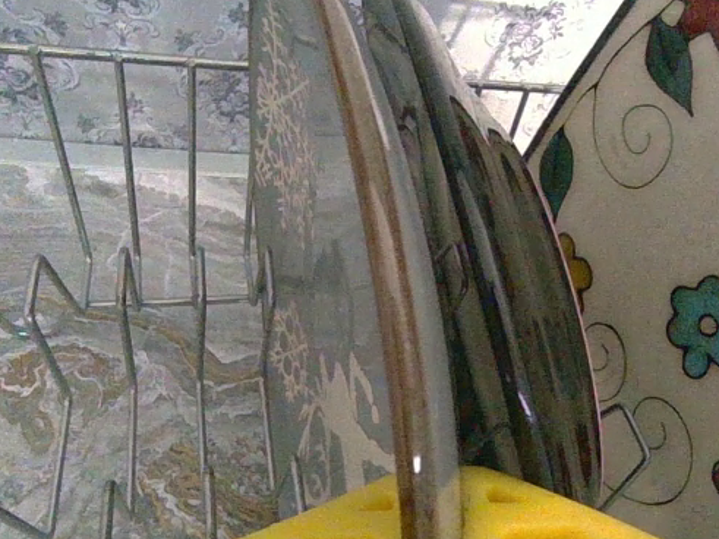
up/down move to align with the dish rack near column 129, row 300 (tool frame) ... down: 5 cm
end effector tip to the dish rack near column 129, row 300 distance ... 24 cm
